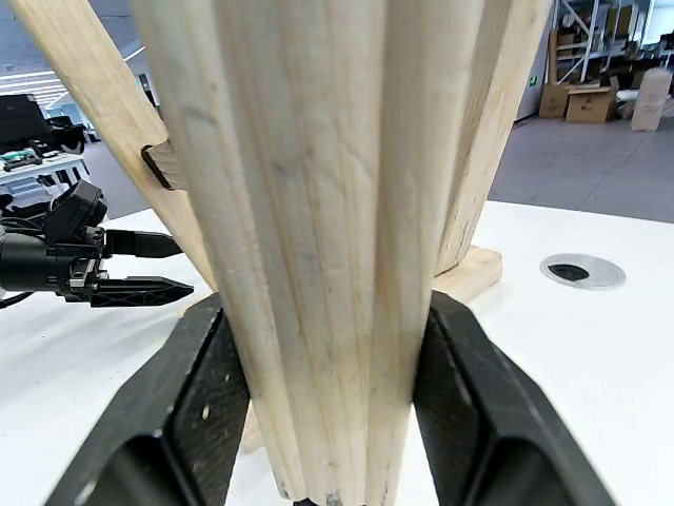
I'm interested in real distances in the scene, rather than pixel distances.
From the point at <273, 328> to the point at <107, 371> it is 26.0 cm.
The nearer to the camera, of the point at <214, 131> and the point at <543, 273>, is the point at <214, 131>.
Measured from the camera, the point at <57, 226> is 26.1 cm away.
distance from the point at <214, 131> to the point at <423, 332> is roughly 5.7 cm
The camera is separated from the point at <196, 372> by 6.0 cm.
Along the camera's viewing axis, the point at <107, 371> is 25.6 cm out.
The point at <423, 332> lies at roughly 7.2 cm from the camera.
